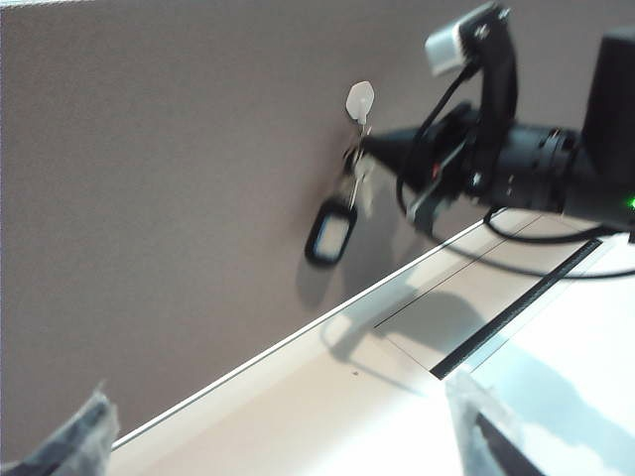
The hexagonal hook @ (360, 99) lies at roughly thirty-eight centimetres from the camera.
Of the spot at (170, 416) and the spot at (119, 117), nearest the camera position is the spot at (119, 117).
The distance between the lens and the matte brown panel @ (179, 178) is thirty centimetres.
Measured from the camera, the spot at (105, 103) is twenty-five centimetres away.
